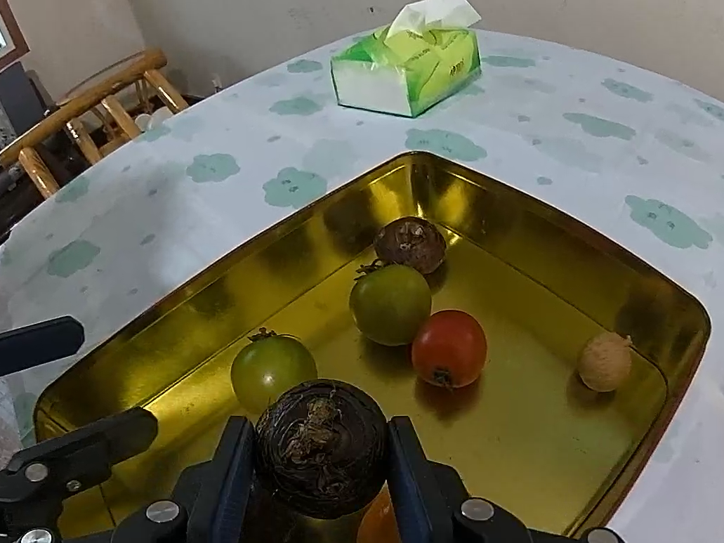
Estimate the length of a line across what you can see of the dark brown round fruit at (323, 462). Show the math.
Physical size ≈ 3.9 cm
Opposite edges: (318, 378), (328, 520)
Size in pixels = √((328 - 318)² + (520 - 378)²) = 142 px
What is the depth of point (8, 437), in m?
1.05
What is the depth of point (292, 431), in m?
0.11
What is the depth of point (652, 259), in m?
0.19
